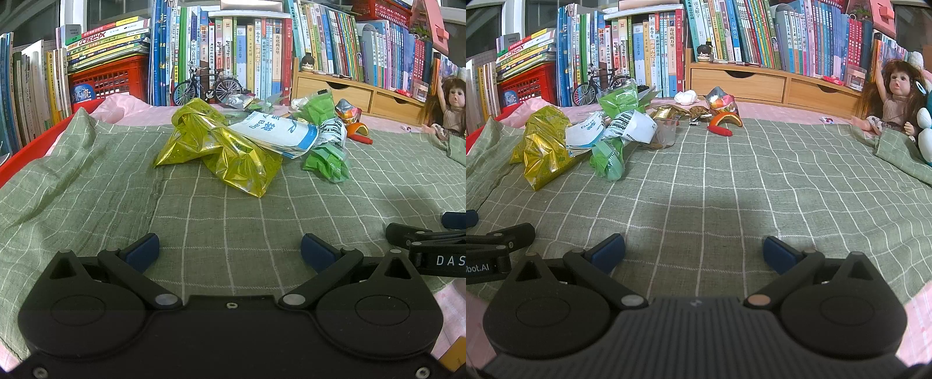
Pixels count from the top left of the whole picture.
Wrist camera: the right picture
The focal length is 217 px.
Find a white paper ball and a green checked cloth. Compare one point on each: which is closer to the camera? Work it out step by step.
White paper ball: at (686, 97), depth ≈ 42.6 cm
Green checked cloth: at (728, 186), depth ≈ 20.4 cm
Comparison: 20.4 < 42.6
Answer: green checked cloth
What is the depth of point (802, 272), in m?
0.068
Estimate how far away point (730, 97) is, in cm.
33.1
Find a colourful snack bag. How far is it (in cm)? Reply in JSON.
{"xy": [721, 102], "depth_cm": 33.5}
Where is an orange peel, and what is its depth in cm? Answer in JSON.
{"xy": [727, 119], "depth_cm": 32.6}
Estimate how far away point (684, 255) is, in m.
0.143
